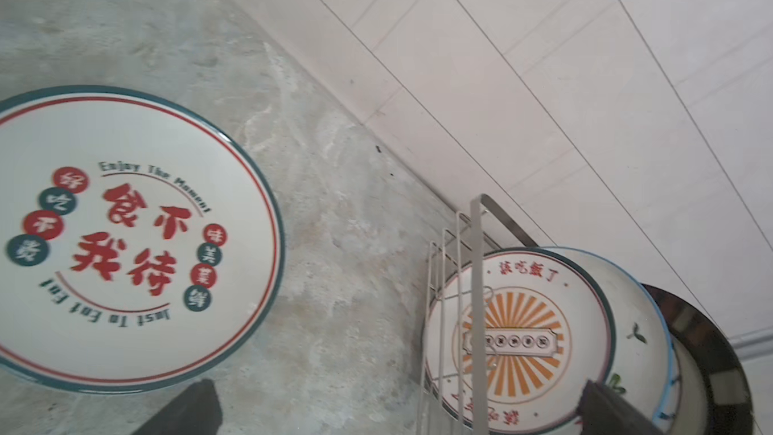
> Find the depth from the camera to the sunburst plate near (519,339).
The sunburst plate near (519,339) appears at a camera distance of 36 centimetres.
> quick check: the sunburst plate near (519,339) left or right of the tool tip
Compared with the jaws, the sunburst plate near (519,339) is off to the right.
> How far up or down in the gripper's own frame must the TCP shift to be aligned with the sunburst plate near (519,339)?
The up/down move of the end effector in its own frame that lines it up with the sunburst plate near (519,339) is 20 centimetres down.
